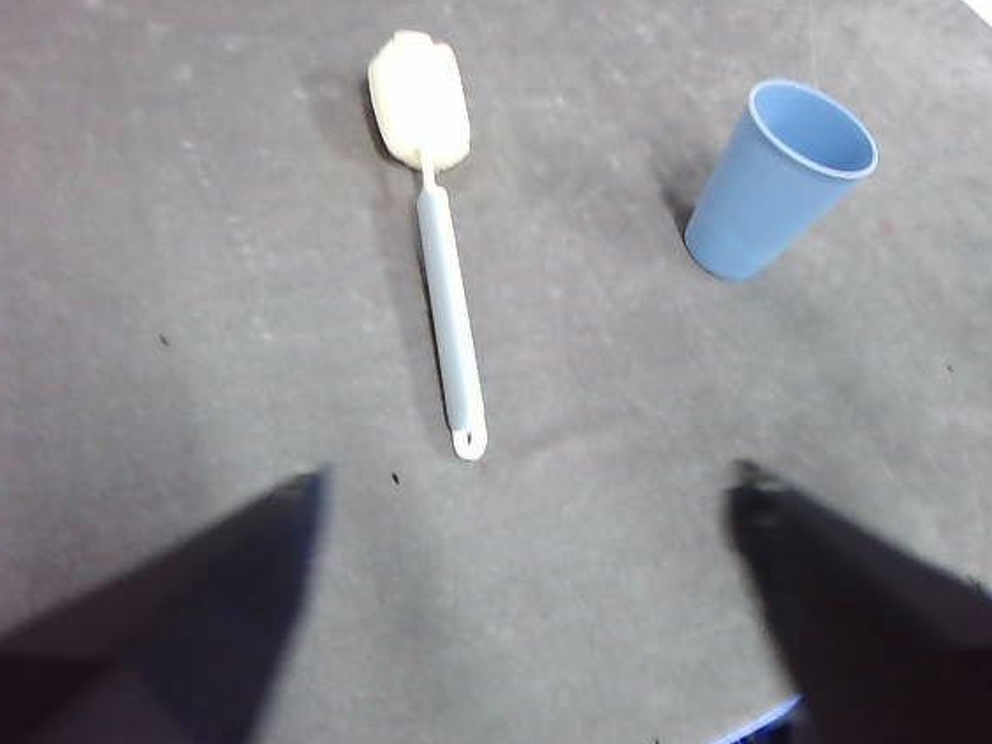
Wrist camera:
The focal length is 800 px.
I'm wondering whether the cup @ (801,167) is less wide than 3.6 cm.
Nope.
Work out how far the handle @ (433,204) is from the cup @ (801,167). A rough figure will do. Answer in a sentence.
I'd say 20 cm.
